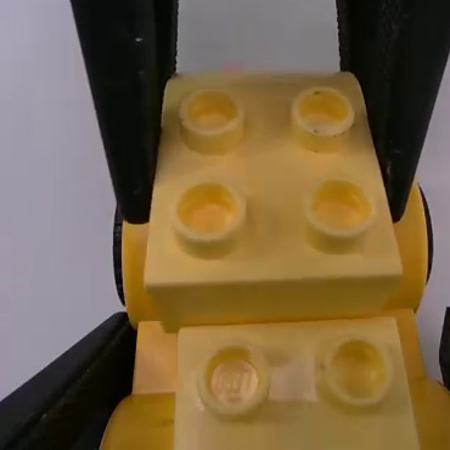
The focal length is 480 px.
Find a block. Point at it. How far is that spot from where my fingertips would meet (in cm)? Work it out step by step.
Where the fingertips would meet: at (288, 338), depth ≈ 9.5 cm
Block: at (271, 228), depth ≈ 6.7 cm
Ahead = object depth - fingertip depth = 6.7 - 9.5 = -2.8 cm
Right of the fingertips ≈ -0.3 cm
Down from the fingertips ≈ -2.6 cm
Total distance = √(ahead² + right² + down²) = √((-2.8)² + (-0.3)² + (-2.6)²) = 3.8 cm
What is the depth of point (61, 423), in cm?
6.4
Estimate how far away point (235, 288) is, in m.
0.064
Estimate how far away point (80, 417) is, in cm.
7.0
